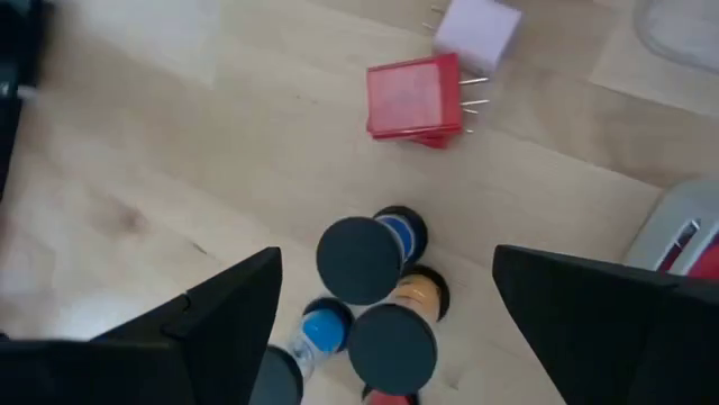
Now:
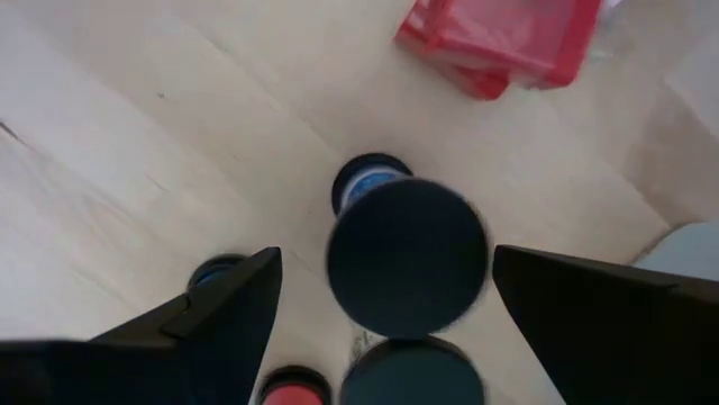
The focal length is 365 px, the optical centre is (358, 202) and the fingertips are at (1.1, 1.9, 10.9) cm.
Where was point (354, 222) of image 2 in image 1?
[324, 244]
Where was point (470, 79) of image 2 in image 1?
[421, 142]
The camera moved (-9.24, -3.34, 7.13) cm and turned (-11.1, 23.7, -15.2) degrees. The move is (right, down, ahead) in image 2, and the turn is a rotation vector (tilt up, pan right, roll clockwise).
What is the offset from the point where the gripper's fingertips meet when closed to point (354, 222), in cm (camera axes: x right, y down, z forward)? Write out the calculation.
Same point in image 1: (324, 244)
Lens distortion: small
Corrected for the turn = (324, 244) rotated by (11.1, -23.7, 15.2) degrees = (155, 140)
Shift in x = 155 − 354 = -199 px
Pixels from centre = 155 − 358 = -203 px
Depth = (focal length × move right − pixels from centre × move ahead) ÷ shift = (365 × (-9.24) − (-203) × 7.13) ÷ (-199) = (-3372.6 − (-1447.39)) ÷ (-199) = -1925.21 ÷ (-199) = 9.7 cm
Right of the camera = (x − centre x) × depth ÷ focal length = (354 − 358) × 9.7 ÷ 365 = -0.1 cm
Down from the camera = (y − centre y) × depth ÷ focal length = (222 − 202) × 9.7 ÷ 365 = 0.5 cm
Offset = (right, down, depth) − fingertips = (-0.1, 0.5, 9.7) − (1.1, 1.9, 10.9) = (-1.2, -1.4, -1.2) cm
Between the fingers? maybe
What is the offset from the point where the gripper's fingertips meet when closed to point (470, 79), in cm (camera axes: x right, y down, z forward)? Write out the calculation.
Same point in image 1: (421, 142)
Lens distortion: small
Corrected for the turn = (421, 142) rotated by (11.1, -23.7, 15.2) degrees = (293, 65)
Shift in x = 293 − 470 = -177 px
Pixels from centre = 293 − 358 = -65 px
Depth = (focal length × move right − pixels from centre × move ahead) ÷ shift = (365 × (-9.24) − (-65) × 7.13) ÷ (-177) = (-3372.6 − (-463.45)) ÷ (-177) = -2909.15 ÷ (-177) = 16.4 cm
Right of the camera = (x − centre x) × depth ÷ focal length = (470 − 358) × 16.4 ÷ 365 = 5.0 cm
Down from the camera = (y − centre y) × depth ÷ focal length = (79 − 202) × 16.4 ÷ 365 = -5.5 cm
Offset = (right, down, depth) − fingertips = (5.0, -5.5, 16.4) − (1.1, 1.9, 10.9) = (3.9, -7.4, 5.5) cm
Between the fingers? no
